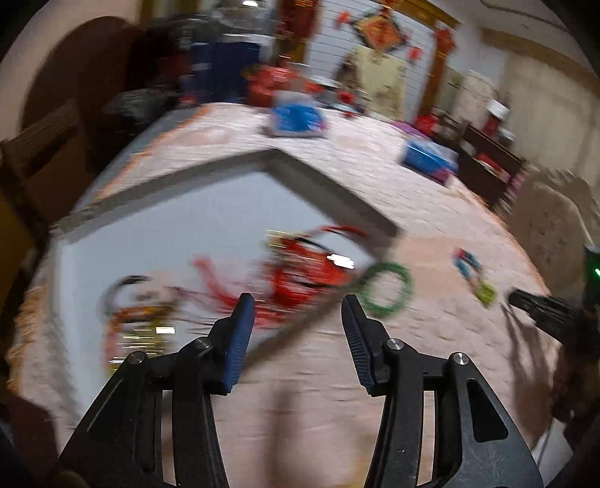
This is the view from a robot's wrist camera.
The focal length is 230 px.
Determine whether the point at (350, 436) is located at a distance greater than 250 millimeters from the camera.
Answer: no
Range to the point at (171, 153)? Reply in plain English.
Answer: The depth is 362 millimeters.
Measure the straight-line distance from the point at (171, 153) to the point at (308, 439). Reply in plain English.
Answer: I'd say 459 millimeters.
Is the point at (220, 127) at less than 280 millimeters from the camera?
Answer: no
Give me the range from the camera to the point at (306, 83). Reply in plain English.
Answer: 618 millimeters from the camera.
